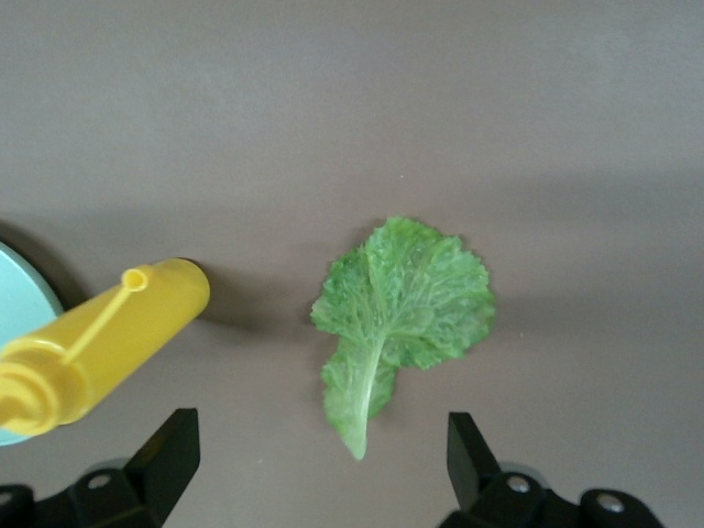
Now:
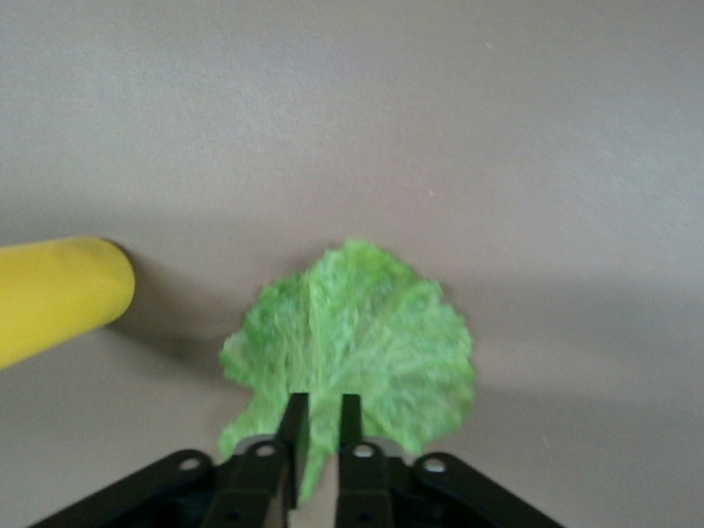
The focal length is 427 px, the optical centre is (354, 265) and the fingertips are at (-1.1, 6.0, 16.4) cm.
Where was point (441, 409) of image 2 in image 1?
[473, 325]
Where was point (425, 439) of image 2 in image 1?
[464, 346]
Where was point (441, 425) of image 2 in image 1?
[475, 335]
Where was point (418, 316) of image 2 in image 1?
[447, 262]
